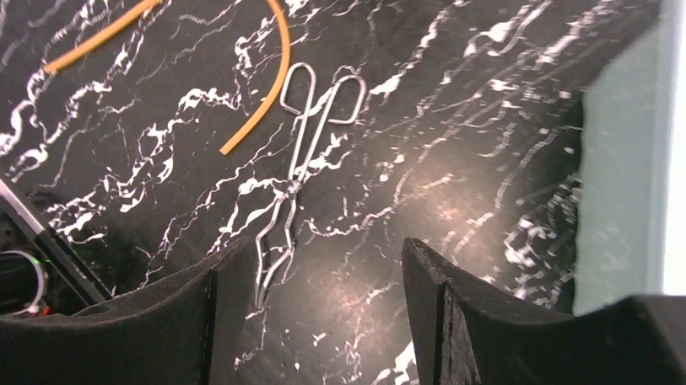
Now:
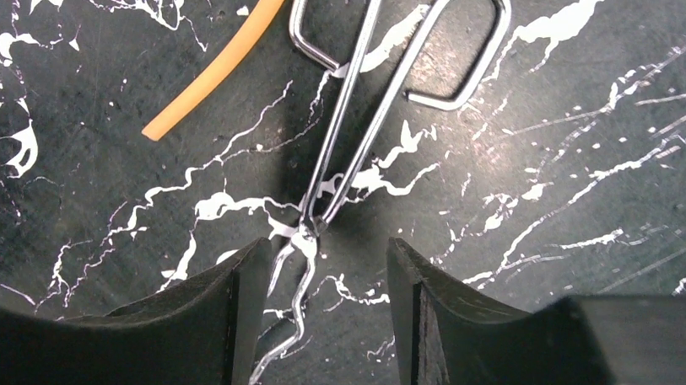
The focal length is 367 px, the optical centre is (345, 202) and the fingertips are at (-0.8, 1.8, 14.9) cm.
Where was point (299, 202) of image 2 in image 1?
[287, 178]
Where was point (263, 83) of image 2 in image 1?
[271, 125]
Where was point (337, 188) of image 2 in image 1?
[304, 168]
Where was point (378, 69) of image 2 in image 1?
[317, 113]
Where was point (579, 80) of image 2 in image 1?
[403, 106]
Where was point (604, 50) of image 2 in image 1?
[408, 93]
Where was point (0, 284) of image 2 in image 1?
[136, 246]
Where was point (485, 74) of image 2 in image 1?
[362, 109]
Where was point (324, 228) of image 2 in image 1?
[299, 188]
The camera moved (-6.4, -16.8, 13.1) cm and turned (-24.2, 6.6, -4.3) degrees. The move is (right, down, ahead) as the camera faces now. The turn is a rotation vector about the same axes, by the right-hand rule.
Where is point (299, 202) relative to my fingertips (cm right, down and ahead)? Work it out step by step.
In image 1: (287, 178)
Lens distortion: small
Without the rotation = (287, 178) rotated by (24.2, -6.6, 4.3) degrees = (240, -3)
Disparity in y = -3 - 202 = -205 px
Pixels from centre = -3 - 202 = -205 px
Depth = (focal length * move down - pixels from centre * move ahead) / disparity = (367 * (-16.8) - (-205) * 13.1) / (-205) = (-6165.6 - (-2685.5)) / (-205) = -3480.1 / (-205) = 17.0 cm
Right of the camera = (x - centre x) * depth / focal length = (299 - 345) * 17.0 / 367 = -2.1 cm
Down from the camera = (y - centre y) * depth / focal length = (202 - 202) * 17.0 / 367 = 0.0 cm
From the fingertips = (right, down, depth) - fingertips = (-2.1, 0.0, 17.0) - (-0.8, 1.8, 14.9) = (-1.3, -1.8, 2.1) cm
If I closed now, would that point be between the fingertips? no
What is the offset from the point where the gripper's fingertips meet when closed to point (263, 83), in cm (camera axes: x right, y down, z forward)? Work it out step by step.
In image 1: (271, 125)
Lens distortion: small
Without the rotation = (271, 125) rotated by (24.2, -6.6, 4.3) degrees = (218, -81)
Disparity in y = -81 - 83 = -164 px
Pixels from centre = -81 - 202 = -283 px
Depth = (focal length * move down - pixels from centre * move ahead) / disparity = (367 * (-16.8) - (-283) * 13.1) / (-164) = (-6165.6 - (-3707.3)) / (-164) = -2458.3 / (-164) = 15.0 cm
Right of the camera = (x - centre x) * depth / focal length = (263 - 345) * 15.0 / 367 = -3.4 cm
Down from the camera = (y - centre y) * depth / focal length = (83 - 202) * 15.0 / 367 = -4.9 cm
From the fingertips = (right, down, depth) - fingertips = (-3.4, -4.9, 15.0) - (-0.8, 1.8, 14.9) = (-2.6, -6.7, 0.1) cm
If I closed now, would that point be between the fingertips? no
